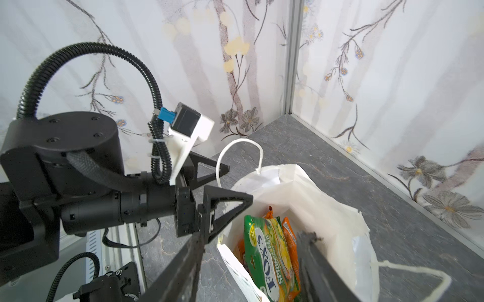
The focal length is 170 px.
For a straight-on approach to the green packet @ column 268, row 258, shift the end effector 0.035 m to the right and 0.203 m down.
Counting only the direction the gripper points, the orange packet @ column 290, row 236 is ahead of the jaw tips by 0.198 m.
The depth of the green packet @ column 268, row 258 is 0.289 m.
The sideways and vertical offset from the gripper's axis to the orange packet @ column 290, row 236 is 0.098 m to the right and 0.263 m down.
